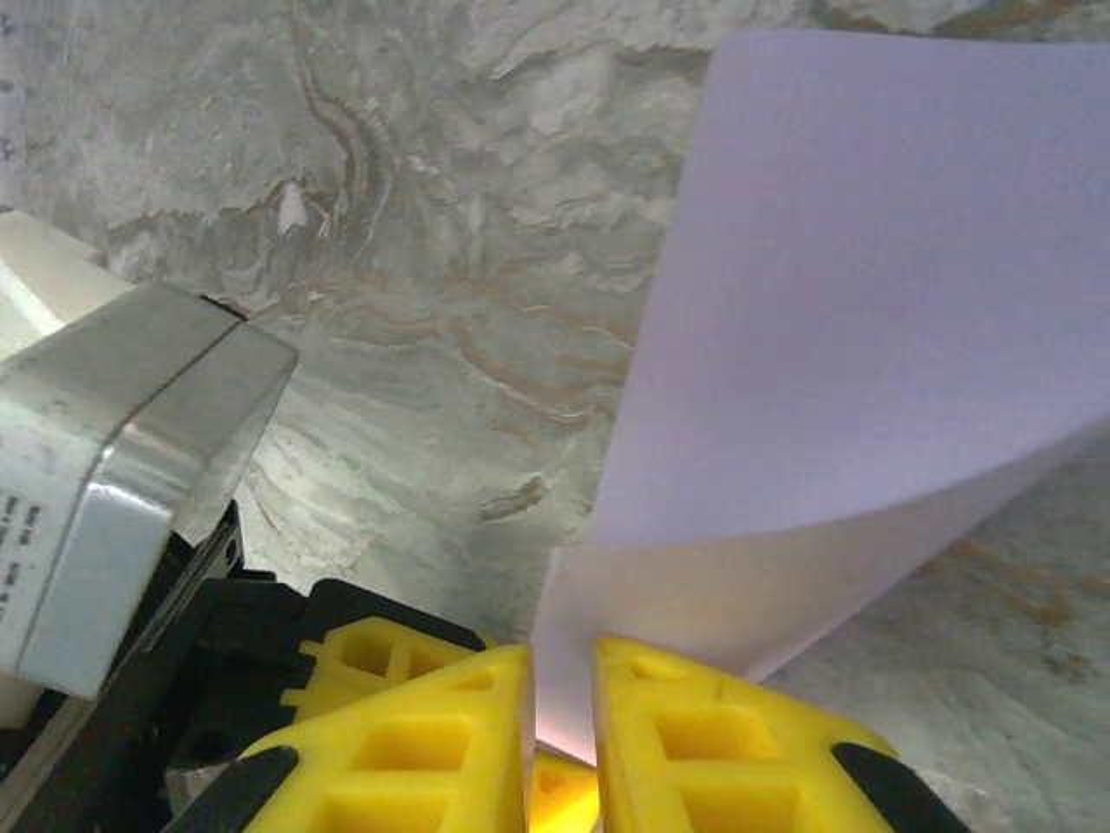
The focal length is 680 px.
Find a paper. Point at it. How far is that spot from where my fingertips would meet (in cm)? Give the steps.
Where the fingertips would meet: pixel (565, 673), depth ≈ 9.3 cm
Paper: pixel (873, 351), depth ≈ 10.2 cm
Ahead = object depth - fingertip depth = 10.2 - 9.3 = 0.9 cm
Right of the fingertips ≈ 4.7 cm
Down from the fingertips ≈ -4.5 cm
Distance = √(ahead² + right² + down²) = √(0.9² + 4.7² + (-4.5)²) = 6.6 cm
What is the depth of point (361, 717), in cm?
7.0
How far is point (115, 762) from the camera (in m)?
0.098
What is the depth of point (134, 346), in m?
0.082
